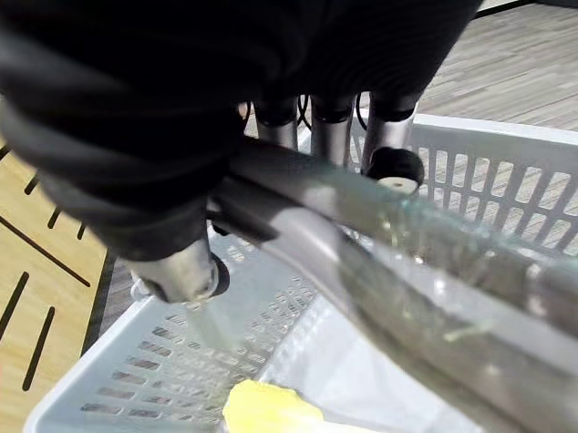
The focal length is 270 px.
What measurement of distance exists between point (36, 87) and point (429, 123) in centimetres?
24.5

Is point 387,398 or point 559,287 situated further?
point 387,398

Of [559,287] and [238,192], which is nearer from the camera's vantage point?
[559,287]

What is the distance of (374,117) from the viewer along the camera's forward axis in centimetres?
11.1

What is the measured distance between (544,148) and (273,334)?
0.935 ft

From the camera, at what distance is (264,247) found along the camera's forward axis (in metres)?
0.087

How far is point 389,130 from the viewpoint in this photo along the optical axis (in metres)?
0.110

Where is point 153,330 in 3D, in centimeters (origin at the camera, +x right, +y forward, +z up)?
(-9.9, 19.6, -8.4)

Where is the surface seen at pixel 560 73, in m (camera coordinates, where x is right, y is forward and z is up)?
(1.152, 1.198, 0.608)

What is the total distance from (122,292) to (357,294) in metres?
1.030

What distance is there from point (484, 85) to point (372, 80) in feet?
5.100

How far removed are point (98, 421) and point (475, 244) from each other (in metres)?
0.272

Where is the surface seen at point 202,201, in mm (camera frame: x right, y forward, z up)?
(-23, 72, 4)

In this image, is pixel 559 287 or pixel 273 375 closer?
pixel 559 287

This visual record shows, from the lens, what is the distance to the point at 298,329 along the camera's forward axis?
0.330 m

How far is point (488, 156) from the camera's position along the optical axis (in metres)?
0.211

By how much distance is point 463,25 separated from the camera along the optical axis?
66mm

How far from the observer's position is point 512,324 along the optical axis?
0.062m

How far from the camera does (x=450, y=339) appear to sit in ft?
0.208

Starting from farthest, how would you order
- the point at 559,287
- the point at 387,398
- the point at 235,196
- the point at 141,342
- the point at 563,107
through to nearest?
the point at 563,107 → the point at 387,398 → the point at 141,342 → the point at 235,196 → the point at 559,287

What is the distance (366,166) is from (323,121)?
0.030 metres

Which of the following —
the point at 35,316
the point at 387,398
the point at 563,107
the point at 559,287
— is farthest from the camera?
the point at 563,107

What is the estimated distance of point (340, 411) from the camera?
0.256 metres
